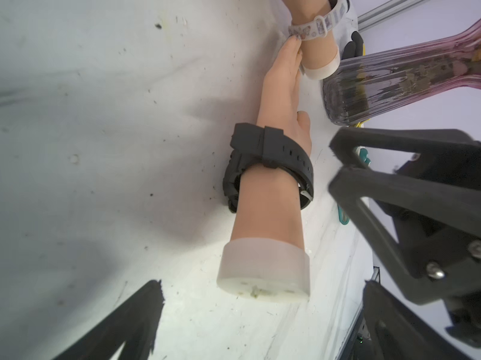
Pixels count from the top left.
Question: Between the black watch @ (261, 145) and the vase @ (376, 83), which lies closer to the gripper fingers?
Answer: black watch

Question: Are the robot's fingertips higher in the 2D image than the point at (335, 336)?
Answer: yes

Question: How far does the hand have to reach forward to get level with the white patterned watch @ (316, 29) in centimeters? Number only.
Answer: 19.5

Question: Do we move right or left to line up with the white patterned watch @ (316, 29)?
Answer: right

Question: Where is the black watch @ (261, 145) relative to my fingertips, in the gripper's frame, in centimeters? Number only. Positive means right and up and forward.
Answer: [-0.2, 4.8, 5.9]

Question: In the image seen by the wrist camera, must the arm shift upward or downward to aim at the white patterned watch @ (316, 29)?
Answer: up

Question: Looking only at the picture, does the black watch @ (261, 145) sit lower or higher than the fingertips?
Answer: higher

